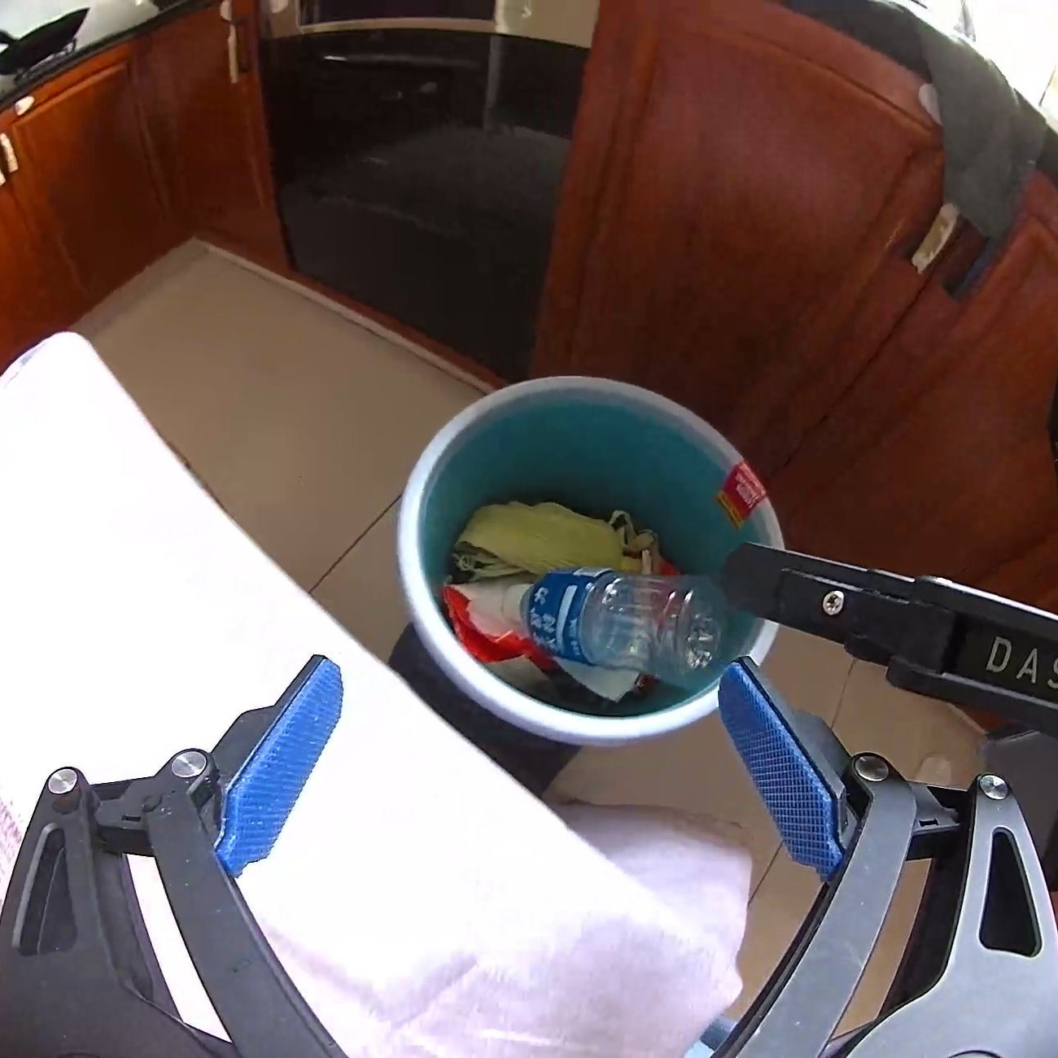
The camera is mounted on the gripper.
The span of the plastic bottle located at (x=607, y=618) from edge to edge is 5.7 cm.
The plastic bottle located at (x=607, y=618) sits 28.7 cm from the camera.
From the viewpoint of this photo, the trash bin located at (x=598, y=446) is 36.9 cm away.
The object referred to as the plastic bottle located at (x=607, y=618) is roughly 12.8 cm long.
